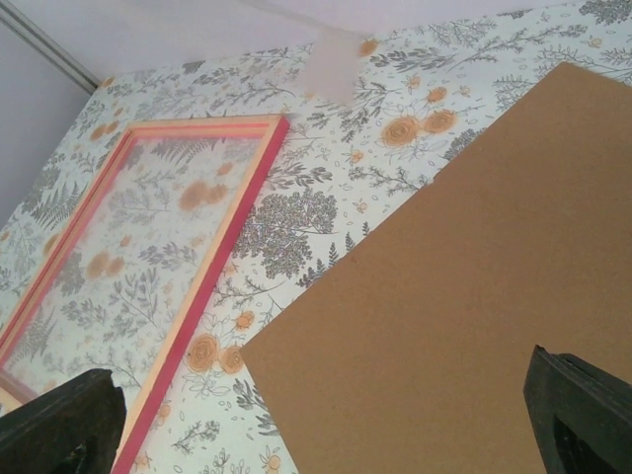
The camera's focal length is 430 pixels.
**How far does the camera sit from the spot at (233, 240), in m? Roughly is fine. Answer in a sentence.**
Measured from the camera, the spot at (233, 240) is 0.48 m away.

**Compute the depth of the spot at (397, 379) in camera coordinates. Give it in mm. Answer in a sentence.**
The estimated depth of the spot at (397, 379) from the camera is 324 mm.

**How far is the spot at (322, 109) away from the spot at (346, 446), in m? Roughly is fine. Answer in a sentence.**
The segment joining the spot at (322, 109) and the spot at (346, 446) has a length of 0.37 m.

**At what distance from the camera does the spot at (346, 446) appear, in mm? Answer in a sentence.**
Relative to the camera, the spot at (346, 446) sits at a depth of 318 mm.

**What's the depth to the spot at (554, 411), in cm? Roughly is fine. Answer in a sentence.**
From the lens, the spot at (554, 411) is about 8 cm away.

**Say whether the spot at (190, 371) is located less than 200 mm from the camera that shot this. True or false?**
false

